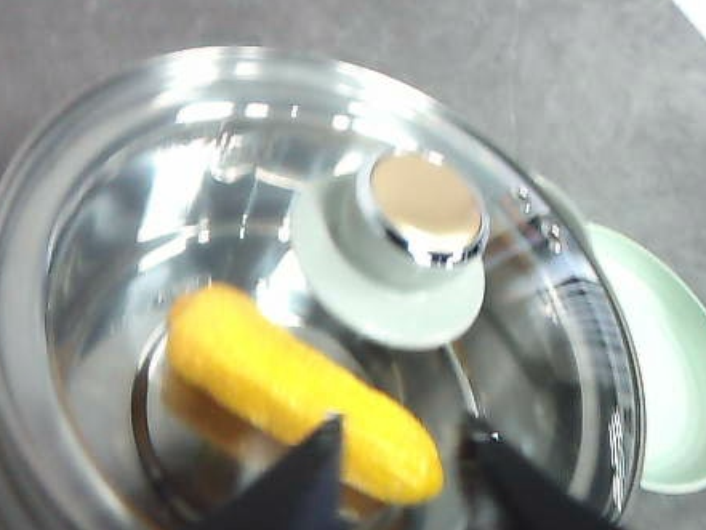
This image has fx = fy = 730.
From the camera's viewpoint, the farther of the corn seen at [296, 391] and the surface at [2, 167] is the surface at [2, 167].
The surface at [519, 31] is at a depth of 712 mm.
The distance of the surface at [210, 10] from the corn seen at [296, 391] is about 364 mm.
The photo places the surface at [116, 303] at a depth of 295 mm.
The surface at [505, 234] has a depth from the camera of 325 mm.
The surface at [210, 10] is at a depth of 554 mm.
